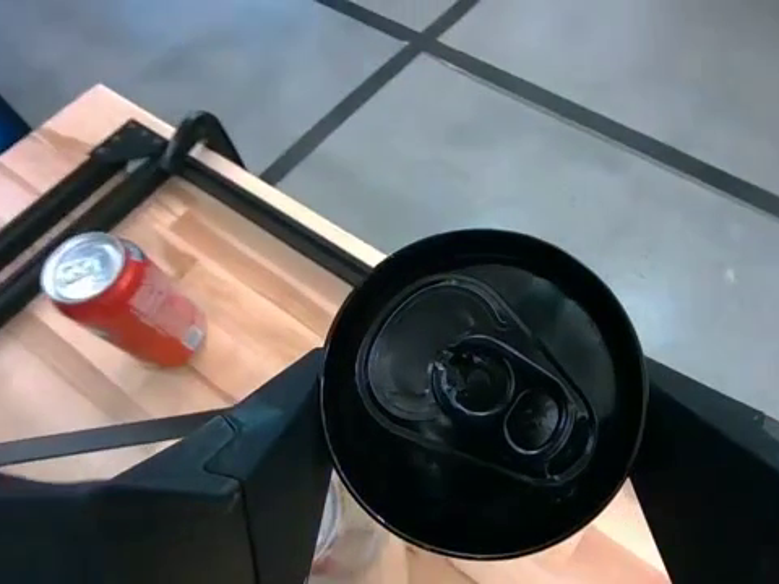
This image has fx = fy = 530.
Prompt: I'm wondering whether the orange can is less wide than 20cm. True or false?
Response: True.

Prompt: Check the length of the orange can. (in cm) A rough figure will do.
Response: 13cm.

